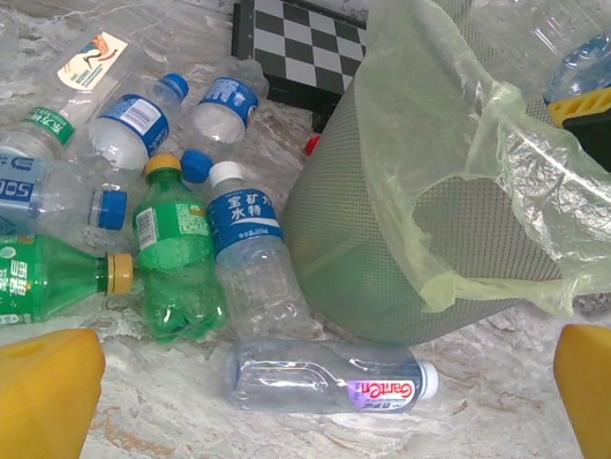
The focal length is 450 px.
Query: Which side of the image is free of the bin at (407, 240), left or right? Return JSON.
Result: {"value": "left"}
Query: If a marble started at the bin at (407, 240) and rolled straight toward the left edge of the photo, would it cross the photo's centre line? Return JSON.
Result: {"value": "yes"}
